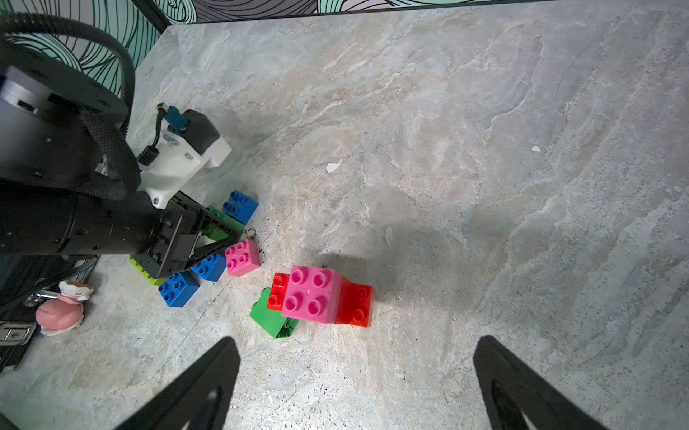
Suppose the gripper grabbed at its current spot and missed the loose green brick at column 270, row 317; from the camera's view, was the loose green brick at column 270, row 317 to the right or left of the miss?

Left.

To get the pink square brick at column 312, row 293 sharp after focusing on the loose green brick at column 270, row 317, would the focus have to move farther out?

No.

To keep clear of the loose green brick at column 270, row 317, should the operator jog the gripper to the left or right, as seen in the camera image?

Right.

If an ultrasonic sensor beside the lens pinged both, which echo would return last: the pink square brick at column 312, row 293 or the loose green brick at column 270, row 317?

The loose green brick.

